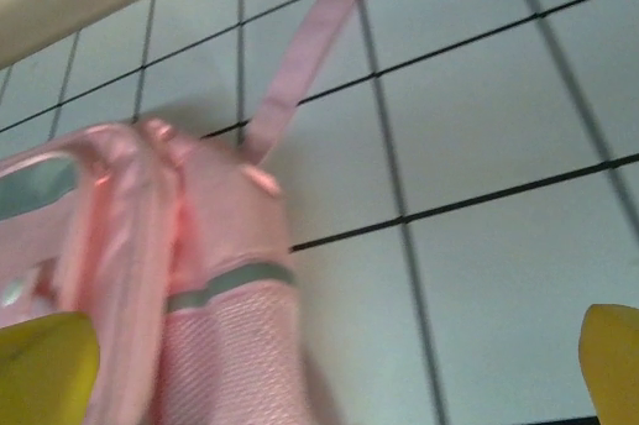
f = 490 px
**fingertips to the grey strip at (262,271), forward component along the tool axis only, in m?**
0.111 meters in the pointing direction.

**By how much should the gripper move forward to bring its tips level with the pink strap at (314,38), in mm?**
Still 271 millimeters.

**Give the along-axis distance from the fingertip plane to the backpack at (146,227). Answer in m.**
I'd say 0.138 meters.

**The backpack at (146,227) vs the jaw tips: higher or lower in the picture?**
In the picture, the backpack at (146,227) appears higher than the jaw tips.

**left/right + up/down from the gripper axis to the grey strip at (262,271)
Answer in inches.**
The gripper should go 1.2 inches to the left and 3.0 inches down.

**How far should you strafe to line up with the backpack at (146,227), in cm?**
About 9.3 centimeters to the left, I think.

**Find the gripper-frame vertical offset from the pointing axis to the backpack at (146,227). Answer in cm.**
The gripper's vertical error to the backpack at (146,227), expressed in its own frame, is 7.2 centimeters down.

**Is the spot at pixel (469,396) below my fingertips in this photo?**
Yes.

